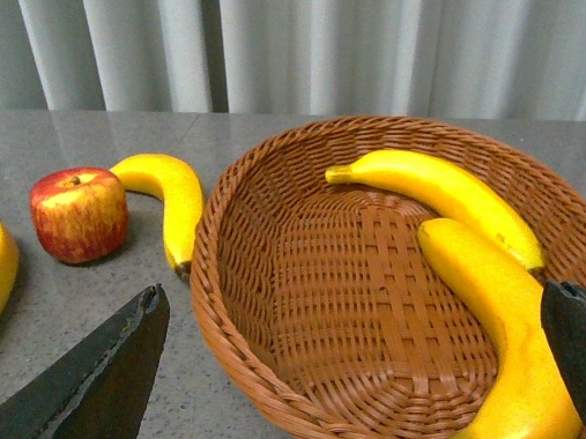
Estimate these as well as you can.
Operator: Starting at the apple in the picture, which horizontal direction leads away from the yellow banana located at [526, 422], left or right?
Robot: left
Operator: If they were matching objects, which would take up more pixels in this wrist-camera shot, the apple or the yellow banana?
Robot: the yellow banana
Operator: Does moving the apple a short way to the left in the image take it farther from the yellow banana?
Robot: yes
Operator: Does the apple miss out on being the less distant of it and the yellow banana from the lens?
Robot: yes
